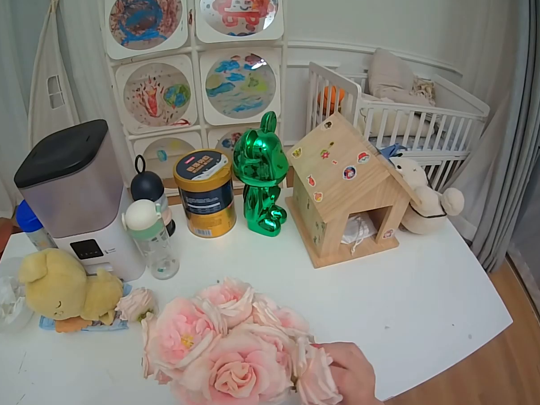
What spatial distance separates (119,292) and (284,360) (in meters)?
0.401

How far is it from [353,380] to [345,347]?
4.0cm

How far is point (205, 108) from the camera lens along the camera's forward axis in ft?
4.988

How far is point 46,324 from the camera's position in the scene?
41.7 cm

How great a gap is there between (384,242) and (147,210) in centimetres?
52.8

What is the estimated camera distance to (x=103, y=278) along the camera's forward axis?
0.445 metres

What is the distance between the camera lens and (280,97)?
1.568 meters

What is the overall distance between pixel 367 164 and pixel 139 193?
1.530 ft

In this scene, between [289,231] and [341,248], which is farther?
[289,231]

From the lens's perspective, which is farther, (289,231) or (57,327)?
(289,231)

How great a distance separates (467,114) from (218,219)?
5.281 ft

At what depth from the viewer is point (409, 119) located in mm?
1268

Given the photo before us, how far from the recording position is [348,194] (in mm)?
475

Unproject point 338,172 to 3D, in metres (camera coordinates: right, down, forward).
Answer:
(0.133, -0.057, 0.519)

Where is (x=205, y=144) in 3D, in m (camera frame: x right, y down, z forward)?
(-0.400, -0.367, 1.680)

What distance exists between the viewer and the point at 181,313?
241 mm

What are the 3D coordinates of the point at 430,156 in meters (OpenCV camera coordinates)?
(0.983, -0.296, 1.467)

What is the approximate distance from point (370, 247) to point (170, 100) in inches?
53.16

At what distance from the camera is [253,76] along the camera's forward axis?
149.2 centimetres

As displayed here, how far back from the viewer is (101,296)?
0.421 meters
